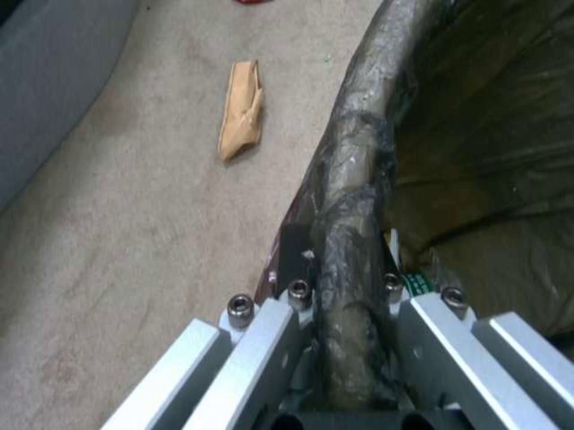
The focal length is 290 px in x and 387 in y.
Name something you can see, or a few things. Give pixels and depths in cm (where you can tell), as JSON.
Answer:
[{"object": "dark bag liner", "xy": [478, 149]}, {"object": "green label", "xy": [419, 279]}, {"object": "beige carpet", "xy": [119, 209], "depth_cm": 53.8}, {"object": "crumpled brown paper bag", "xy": [243, 110], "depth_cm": 57.8}, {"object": "trash bin", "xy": [358, 179]}]

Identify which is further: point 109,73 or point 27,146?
point 109,73

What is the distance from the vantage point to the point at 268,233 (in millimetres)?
516

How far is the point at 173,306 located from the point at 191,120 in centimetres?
30.9

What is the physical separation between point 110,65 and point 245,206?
1.452 feet

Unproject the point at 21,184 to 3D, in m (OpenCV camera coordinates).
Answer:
(-0.506, -0.047, 0.551)

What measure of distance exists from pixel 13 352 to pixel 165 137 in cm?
36.7

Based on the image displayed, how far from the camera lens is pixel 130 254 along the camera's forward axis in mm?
504

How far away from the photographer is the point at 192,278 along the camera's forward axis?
487mm

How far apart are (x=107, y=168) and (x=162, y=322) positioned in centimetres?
28.0

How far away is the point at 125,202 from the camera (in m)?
0.544

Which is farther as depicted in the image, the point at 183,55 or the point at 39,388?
the point at 183,55

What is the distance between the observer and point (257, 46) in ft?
2.397

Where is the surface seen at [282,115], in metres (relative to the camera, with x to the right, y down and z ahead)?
(-0.007, -0.165, 0.633)

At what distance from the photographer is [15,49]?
0.471 m

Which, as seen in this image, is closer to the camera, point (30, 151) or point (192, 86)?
point (30, 151)

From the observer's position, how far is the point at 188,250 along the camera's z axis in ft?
1.660

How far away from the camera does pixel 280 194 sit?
0.547 meters
